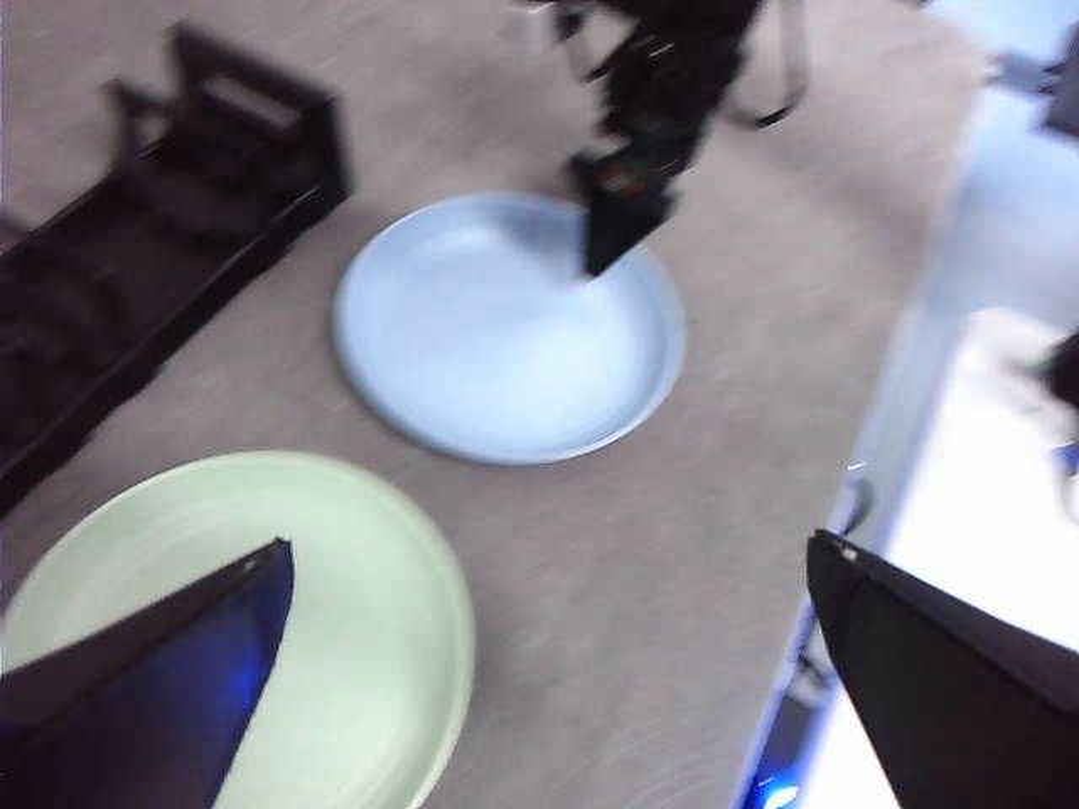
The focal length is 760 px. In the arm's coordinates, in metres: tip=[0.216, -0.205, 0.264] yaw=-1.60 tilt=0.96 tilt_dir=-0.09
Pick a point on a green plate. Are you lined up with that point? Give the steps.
Green plate: at (358, 720)
Where the gripper would land if it went straight down: (509, 785)
Offset right in the image ≈ -0.069 m
Offset up in the image ≈ 0.025 m
Image right, in the arm's axes = (cos(yaw), sin(yaw)) = (cos(-1.60), sin(-1.60)) = (-0.029, -1.000)
Image up, in the arm's axes = (-sin(yaw), cos(yaw)) = (1.000, -0.029)
Move = offset right · image right + offset up · image up = -0.069 · (-0.029, -1.000) + 0.025 · (1.000, -0.029) = (0.027, 0.068) m
Target = tip + move = (0.216, -0.205) + (0.027, 0.068) = (0.243, -0.137) m
Distance to move = √(0.027² + 0.068²) = 0.073 m
Lined up (within 0.02 m)? 0.073 ≥ 0.02, so no
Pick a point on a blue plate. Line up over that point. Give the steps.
Blue plate: at (477, 337)
Where the gripper would land if it went straight down: (509, 785)
Offset right in the image ≈ -0.027 m
Offset up in the image ≈ 0.245 m
Image right, in the arm's axes = (cos(yaw), sin(yaw)) = (cos(-1.60), sin(-1.60)) = (-0.029, -1.000)
Image up, in the arm's axes = (-sin(yaw), cos(yaw)) = (1.000, -0.029)
Move = offset right · image right + offset up · image up = -0.027 · (-0.029, -1.000) + 0.245 · (1.000, -0.029) = (0.246, 0.020) m
Target = tip + move = (0.216, -0.205) + (0.246, 0.020) = (0.462, -0.185) m
Distance to move = √(0.246² + 0.020²) = 0.247 m
Already lined up (within 0.02 m)? 0.247 ≥ 0.02, so no
